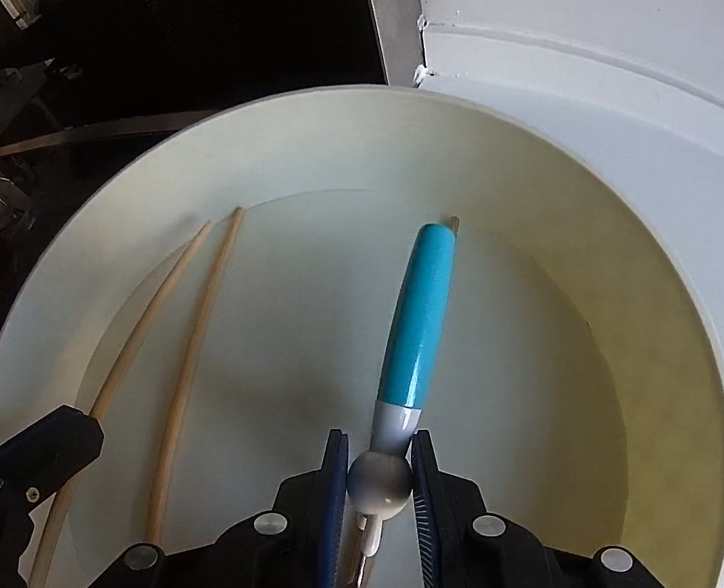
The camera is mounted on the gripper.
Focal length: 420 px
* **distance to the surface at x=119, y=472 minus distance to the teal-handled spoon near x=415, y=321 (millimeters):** 45
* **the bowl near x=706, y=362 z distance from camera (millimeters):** 86
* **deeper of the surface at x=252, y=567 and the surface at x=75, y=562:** surface at x=75, y=562
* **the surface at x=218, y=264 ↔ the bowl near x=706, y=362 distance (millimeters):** 203
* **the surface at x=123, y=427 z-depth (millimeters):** 171
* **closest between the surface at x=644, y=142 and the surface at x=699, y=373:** surface at x=699, y=373
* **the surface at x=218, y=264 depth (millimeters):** 198
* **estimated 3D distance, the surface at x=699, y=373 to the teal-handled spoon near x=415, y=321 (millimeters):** 86
